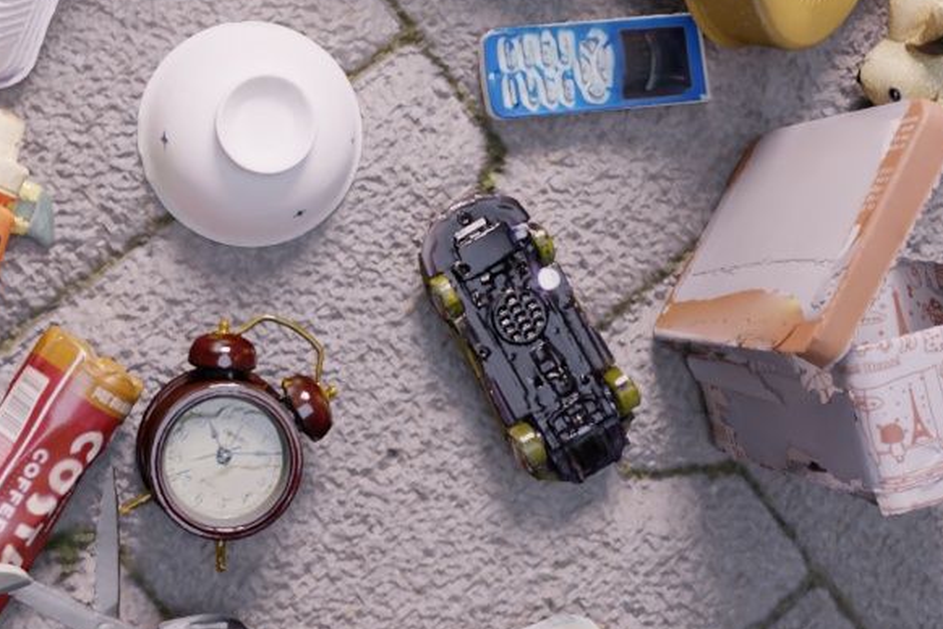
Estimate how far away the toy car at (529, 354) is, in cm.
76.5
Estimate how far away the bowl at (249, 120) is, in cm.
74.5
